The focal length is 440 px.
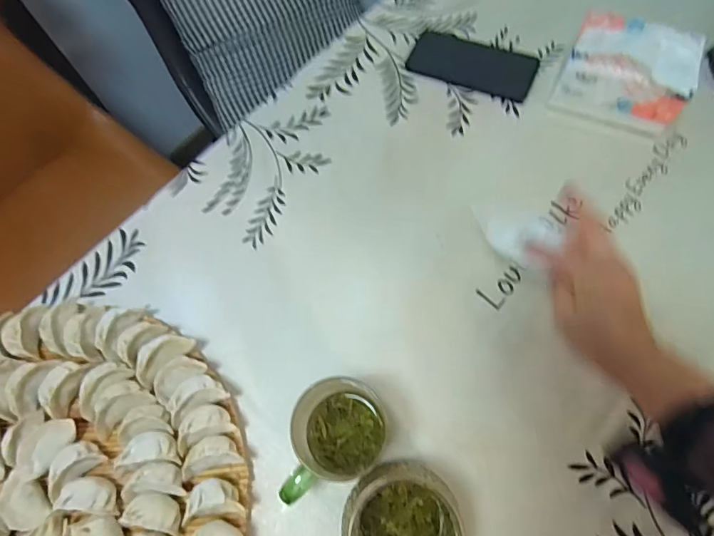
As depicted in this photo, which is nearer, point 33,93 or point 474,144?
point 474,144

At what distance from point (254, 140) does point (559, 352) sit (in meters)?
0.42

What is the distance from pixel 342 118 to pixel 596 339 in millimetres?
382

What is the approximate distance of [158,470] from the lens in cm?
37.0

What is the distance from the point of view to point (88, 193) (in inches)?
40.78

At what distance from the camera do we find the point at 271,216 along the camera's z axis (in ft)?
1.63

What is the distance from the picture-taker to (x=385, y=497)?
360 mm

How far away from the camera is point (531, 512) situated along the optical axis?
1.213ft

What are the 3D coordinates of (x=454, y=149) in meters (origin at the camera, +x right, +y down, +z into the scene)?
(0.117, -0.143, 0.526)

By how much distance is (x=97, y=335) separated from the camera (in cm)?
42.1

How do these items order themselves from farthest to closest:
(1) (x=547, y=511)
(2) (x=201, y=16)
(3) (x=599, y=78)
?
(2) (x=201, y=16)
(3) (x=599, y=78)
(1) (x=547, y=511)

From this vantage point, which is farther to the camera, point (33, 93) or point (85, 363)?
point (33, 93)

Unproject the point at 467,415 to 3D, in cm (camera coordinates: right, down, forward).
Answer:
(10.2, 13.6, 40.5)

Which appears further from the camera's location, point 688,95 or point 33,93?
point 33,93

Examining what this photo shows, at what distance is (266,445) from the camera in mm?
403

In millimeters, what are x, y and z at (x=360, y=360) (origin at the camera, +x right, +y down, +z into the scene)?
(4, 90, 429)

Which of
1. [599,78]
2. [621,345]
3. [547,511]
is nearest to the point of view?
[621,345]

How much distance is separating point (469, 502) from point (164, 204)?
0.44m

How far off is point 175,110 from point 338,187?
1.03m

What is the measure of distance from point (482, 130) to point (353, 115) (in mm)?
161

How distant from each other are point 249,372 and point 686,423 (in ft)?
1.17

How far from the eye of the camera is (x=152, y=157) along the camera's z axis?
109.0 centimetres

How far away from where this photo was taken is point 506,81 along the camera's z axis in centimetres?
56.4
